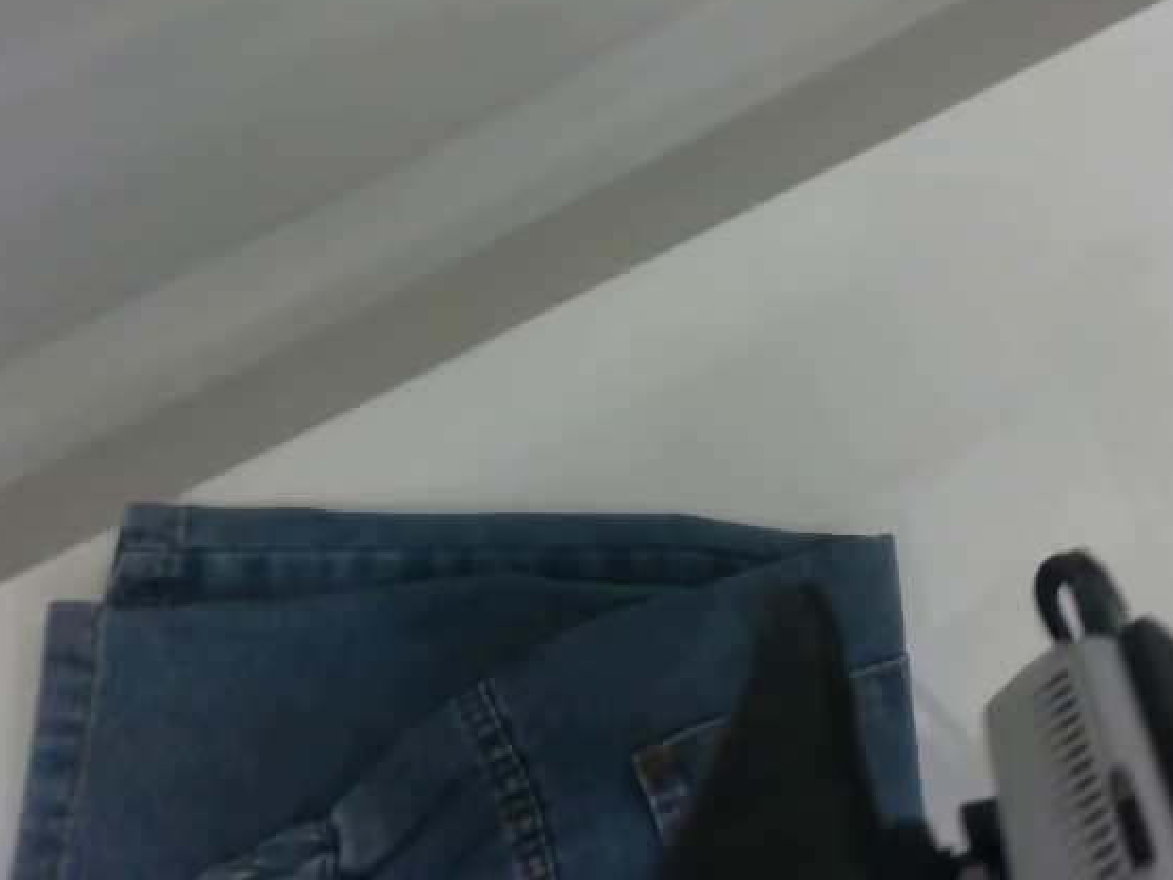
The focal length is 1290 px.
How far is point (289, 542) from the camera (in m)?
0.454
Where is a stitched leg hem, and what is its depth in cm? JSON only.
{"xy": [485, 548], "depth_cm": 45.1}
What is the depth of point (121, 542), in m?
0.453
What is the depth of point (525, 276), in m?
0.490
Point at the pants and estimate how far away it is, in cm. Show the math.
Pixel: (422, 714)
Edge pixels: (41, 692), (910, 692)
Size in pixels = 910 - 41 = 869 px
Physical size: about 29.2 cm
Depth = focal length * physical size / size in pixels = 1290 * 29.2 / 869 = 43.3 cm
